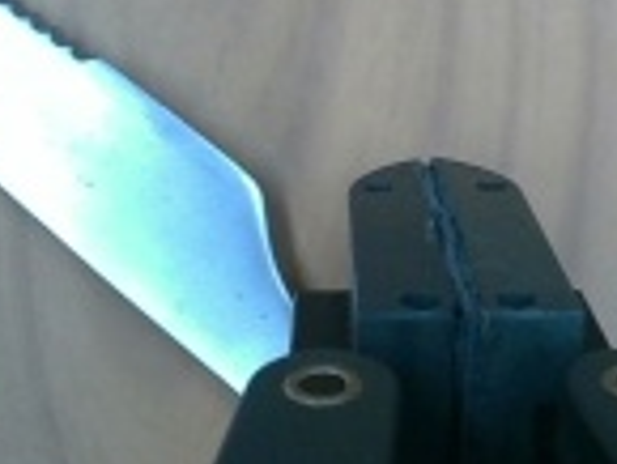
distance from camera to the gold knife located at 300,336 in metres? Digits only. No gold knife visible.
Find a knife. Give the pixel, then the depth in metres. 19,117, 0.117 metres
